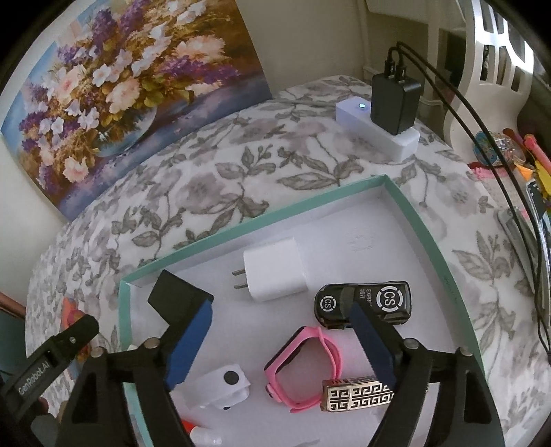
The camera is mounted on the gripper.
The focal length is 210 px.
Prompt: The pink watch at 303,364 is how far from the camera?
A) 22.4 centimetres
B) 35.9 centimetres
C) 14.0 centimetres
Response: C) 14.0 centimetres

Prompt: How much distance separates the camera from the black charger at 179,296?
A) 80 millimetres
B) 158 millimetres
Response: B) 158 millimetres

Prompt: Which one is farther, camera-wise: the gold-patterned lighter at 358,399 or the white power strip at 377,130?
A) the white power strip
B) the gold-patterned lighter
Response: A) the white power strip

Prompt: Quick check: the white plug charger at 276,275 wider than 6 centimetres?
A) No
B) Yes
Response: A) No

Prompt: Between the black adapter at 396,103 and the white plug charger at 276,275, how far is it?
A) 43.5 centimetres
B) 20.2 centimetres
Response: B) 20.2 centimetres

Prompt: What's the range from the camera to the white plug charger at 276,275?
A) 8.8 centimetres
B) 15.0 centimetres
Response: B) 15.0 centimetres

